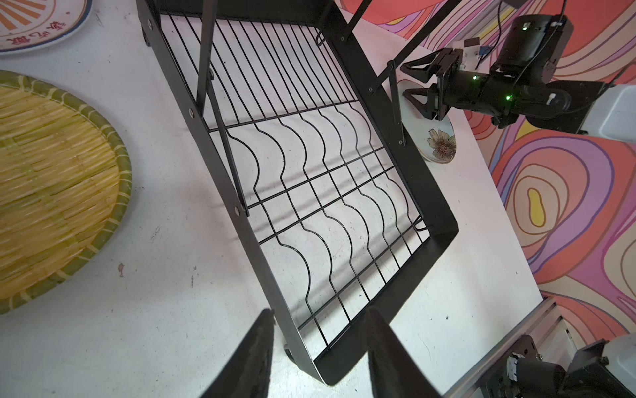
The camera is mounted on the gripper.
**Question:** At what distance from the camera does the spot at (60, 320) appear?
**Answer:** 0.166 meters

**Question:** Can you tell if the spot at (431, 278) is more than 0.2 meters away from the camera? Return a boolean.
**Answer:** true

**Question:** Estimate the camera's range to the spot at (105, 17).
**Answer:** 0.249 meters

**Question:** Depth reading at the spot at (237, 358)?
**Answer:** 0.067 meters

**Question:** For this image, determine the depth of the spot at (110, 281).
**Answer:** 0.185 meters

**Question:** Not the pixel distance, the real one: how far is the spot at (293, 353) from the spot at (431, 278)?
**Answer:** 0.265 meters

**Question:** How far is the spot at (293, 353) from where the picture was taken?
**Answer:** 0.208 meters

